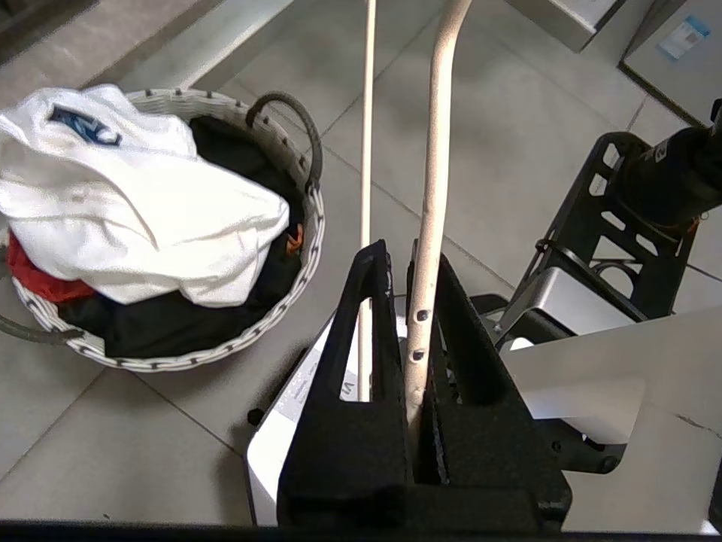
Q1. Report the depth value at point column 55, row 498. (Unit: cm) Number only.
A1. 74.0

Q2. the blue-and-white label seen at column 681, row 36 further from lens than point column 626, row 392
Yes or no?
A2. yes

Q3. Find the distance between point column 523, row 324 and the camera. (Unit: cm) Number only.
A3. 47.4

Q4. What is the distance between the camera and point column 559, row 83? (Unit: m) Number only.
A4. 1.297

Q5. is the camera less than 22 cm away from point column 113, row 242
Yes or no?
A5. no

